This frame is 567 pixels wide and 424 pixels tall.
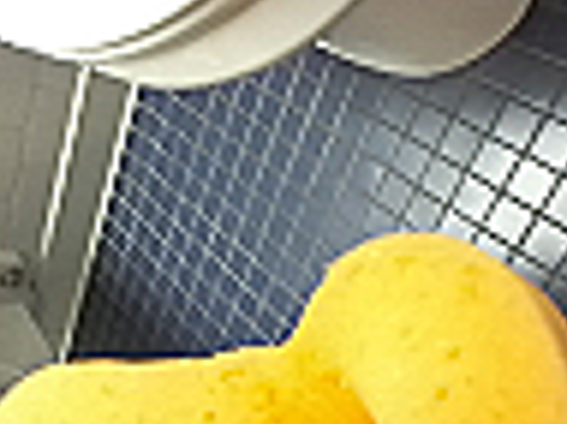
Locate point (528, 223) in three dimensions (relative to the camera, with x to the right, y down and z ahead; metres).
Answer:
(0.292, 0.014, 0.591)

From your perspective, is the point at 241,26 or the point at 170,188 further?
the point at 170,188

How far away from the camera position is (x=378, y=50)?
577 millimetres

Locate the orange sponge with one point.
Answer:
(313,397)

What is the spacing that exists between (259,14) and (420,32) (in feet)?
0.981

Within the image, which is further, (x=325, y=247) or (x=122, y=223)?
(x=122, y=223)

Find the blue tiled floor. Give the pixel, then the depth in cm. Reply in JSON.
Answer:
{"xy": [534, 140], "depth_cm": 58.2}

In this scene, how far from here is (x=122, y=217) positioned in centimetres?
119.8

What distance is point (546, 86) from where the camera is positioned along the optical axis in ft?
1.866

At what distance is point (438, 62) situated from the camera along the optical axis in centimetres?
61.4

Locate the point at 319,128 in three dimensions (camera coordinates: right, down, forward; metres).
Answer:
(0.057, -0.127, 0.803)

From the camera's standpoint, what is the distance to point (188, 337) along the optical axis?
3.523 ft

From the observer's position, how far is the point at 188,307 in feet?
3.495

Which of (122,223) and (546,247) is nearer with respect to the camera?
(546,247)

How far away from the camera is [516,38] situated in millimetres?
589

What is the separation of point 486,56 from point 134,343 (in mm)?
958

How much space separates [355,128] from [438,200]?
0.169 metres

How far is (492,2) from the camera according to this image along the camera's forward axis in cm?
54.1

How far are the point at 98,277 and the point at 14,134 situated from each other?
0.414m
